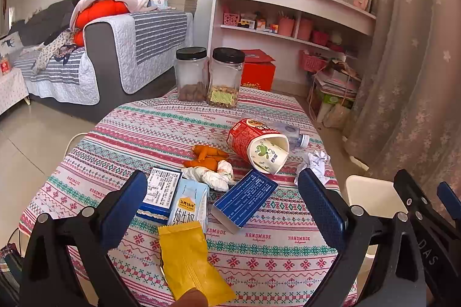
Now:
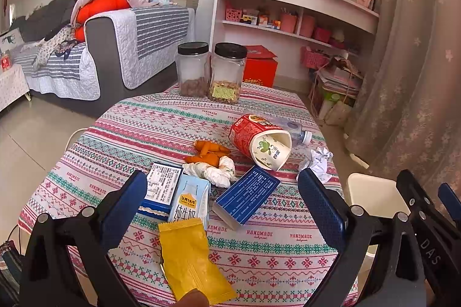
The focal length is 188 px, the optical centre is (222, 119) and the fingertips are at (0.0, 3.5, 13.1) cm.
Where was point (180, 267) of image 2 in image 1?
[180, 270]
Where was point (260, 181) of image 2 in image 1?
[257, 185]
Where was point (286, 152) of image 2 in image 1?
[283, 156]
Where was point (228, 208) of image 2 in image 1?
[226, 211]
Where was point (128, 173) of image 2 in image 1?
[127, 177]
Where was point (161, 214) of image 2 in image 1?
[160, 217]
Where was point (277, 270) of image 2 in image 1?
[276, 272]
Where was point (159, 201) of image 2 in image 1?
[158, 204]
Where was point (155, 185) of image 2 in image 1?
[154, 189]
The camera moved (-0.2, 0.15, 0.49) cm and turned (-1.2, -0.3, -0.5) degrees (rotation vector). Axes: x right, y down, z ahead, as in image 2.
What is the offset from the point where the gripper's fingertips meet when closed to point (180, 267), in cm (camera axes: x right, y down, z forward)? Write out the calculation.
In image 1: (180, 270)
Lens distortion: too large to triangulate
Depth by eye ~ 16.7 cm
Right of the camera ~ -5.0 cm
Down from the camera ~ 17.5 cm
From the fingertips = (right, down, depth) - fingertips = (-5.0, 17.5, 16.7) - (0.0, 3.5, 13.1) = (-5.0, 14.0, 3.6) cm
If I closed now, would that point be between the fingertips? no
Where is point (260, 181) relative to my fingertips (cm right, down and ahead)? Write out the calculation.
In image 1: (257, 185)
Lens distortion: small
Corrected for the turn = (257, 185) rotated by (1.2, 0.3, 0.5) degrees = (257, 181)
Disparity in x = 257 - 260 = -3 px, too small to triangulate
Depth by eye ~ 28.6 cm
Right of the camera ~ 6.0 cm
Down from the camera ~ 9.9 cm
From the fingertips = (right, down, depth) - fingertips = (6.0, 9.9, 28.6) - (0.0, 3.5, 13.1) = (6.0, 6.4, 15.5) cm
If I closed now, would that point be between the fingertips? no
